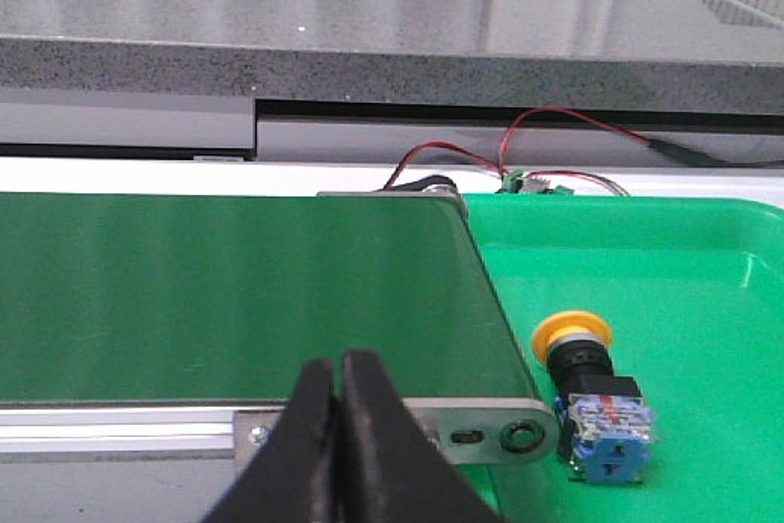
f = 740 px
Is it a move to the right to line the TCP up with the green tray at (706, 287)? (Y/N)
Y

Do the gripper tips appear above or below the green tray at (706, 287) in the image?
In the image, the gripper tips are below the green tray at (706, 287).

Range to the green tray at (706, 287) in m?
Maybe 0.445 m.

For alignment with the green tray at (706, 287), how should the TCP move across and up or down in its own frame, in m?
Shift 0.216 m to the right and 0.128 m down.

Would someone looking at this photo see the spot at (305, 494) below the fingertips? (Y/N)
Y.

